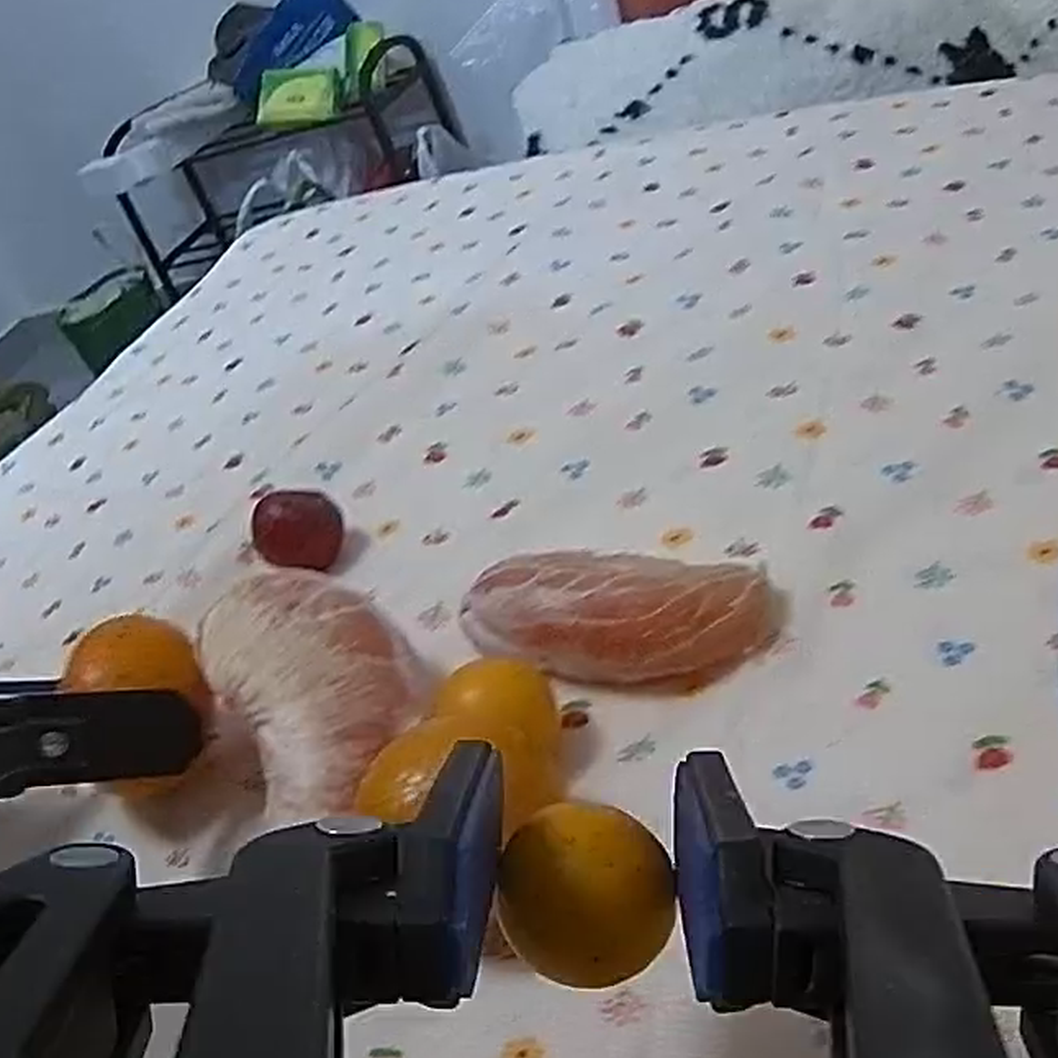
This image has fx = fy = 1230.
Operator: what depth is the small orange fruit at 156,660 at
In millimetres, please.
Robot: 239 mm
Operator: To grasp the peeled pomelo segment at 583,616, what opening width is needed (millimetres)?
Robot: 28 mm
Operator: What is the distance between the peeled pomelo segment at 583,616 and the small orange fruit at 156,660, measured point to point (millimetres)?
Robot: 90 mm
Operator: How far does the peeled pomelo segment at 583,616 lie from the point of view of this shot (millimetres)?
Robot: 255 mm
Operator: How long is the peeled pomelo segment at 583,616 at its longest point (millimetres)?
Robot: 70 mm
